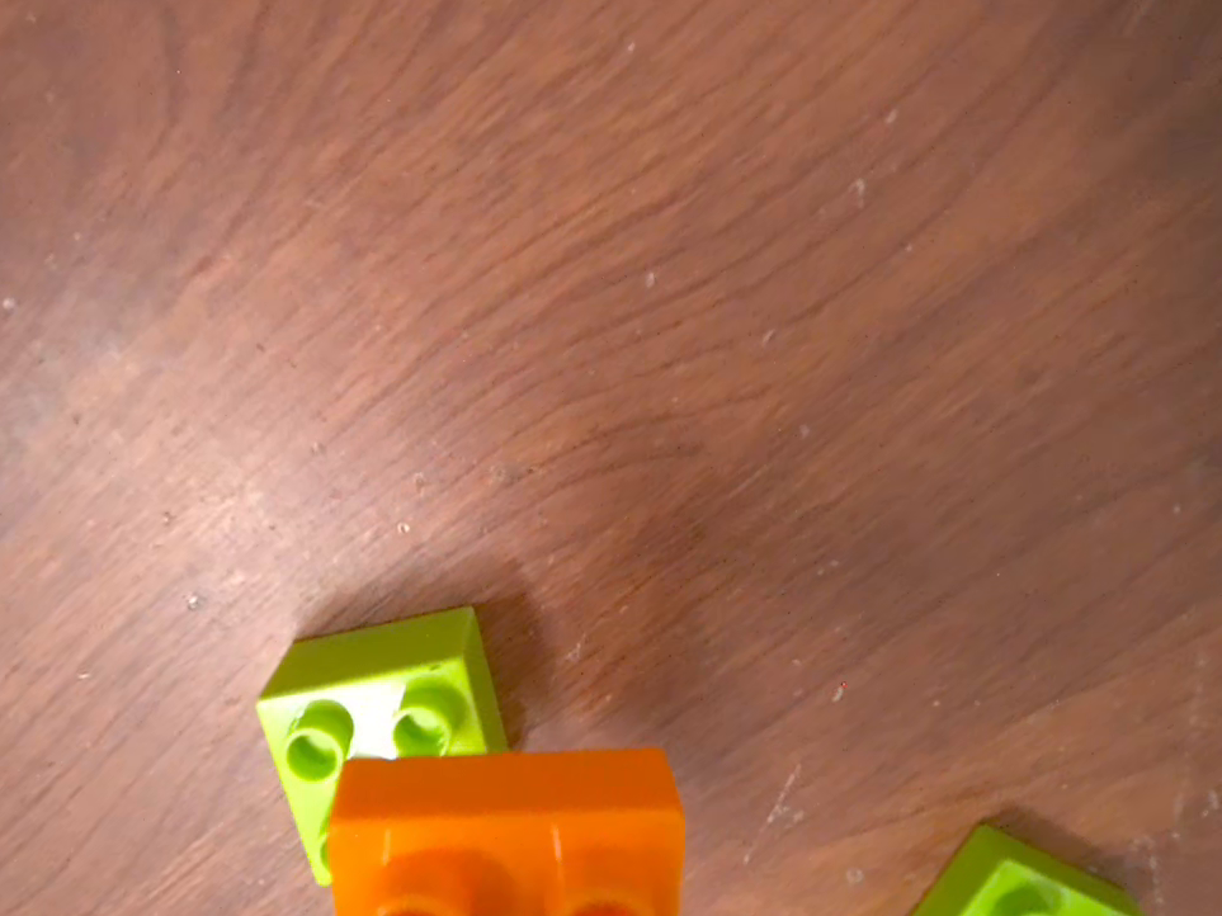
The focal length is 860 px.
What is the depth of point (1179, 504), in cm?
13.0
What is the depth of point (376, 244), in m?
0.124
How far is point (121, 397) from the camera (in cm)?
13.2
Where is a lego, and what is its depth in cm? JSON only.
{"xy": [381, 692], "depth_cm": 12.6}
